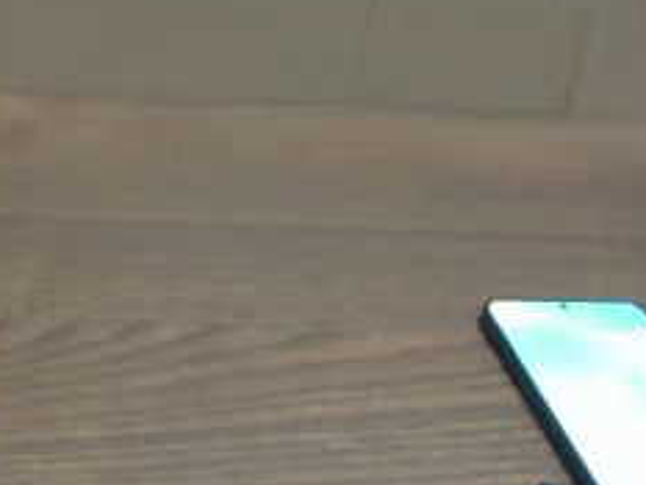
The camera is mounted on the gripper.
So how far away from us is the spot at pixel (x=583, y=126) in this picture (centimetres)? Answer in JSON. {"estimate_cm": 66.3}
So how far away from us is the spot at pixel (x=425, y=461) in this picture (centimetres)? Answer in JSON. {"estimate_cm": 35.5}
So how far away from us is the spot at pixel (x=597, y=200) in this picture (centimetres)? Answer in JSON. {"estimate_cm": 56.8}
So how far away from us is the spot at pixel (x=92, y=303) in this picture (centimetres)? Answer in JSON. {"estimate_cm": 40.2}
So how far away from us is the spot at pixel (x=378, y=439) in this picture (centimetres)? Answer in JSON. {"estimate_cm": 36.0}
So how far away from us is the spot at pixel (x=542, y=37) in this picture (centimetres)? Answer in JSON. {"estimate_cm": 64.7}
